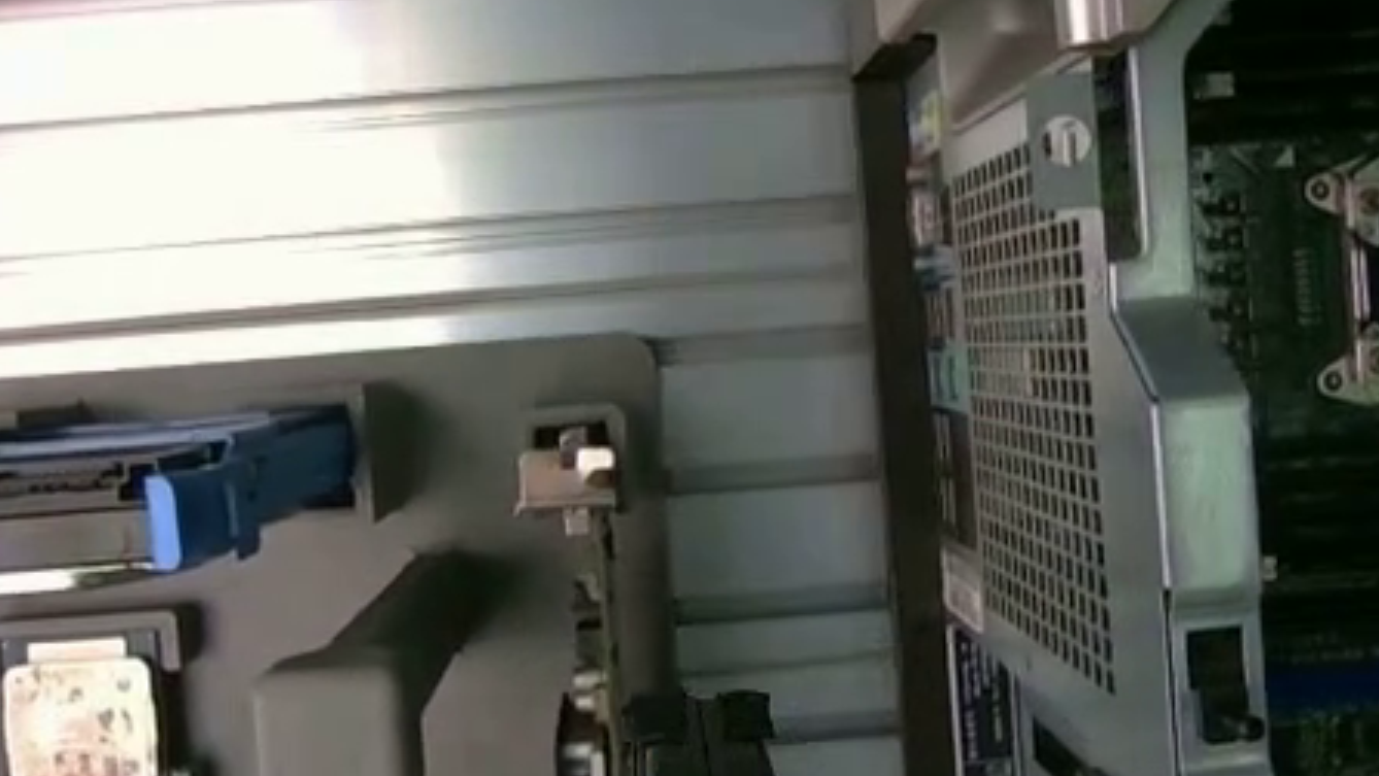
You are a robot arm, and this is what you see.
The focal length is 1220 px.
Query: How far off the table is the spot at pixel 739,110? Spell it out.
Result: zero millimetres
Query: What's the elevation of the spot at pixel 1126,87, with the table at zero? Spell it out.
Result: one hundred fifty-one millimetres
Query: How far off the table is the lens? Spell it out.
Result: three hundred seventy-one millimetres
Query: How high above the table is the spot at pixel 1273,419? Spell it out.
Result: seventeen millimetres
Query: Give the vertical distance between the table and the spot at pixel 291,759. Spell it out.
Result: one hundred forty-seven millimetres
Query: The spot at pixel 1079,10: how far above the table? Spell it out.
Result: one hundred fifty-nine millimetres
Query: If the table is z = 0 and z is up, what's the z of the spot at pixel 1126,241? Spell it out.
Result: one hundred fifty-two millimetres
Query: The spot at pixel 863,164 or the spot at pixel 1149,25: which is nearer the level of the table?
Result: the spot at pixel 863,164
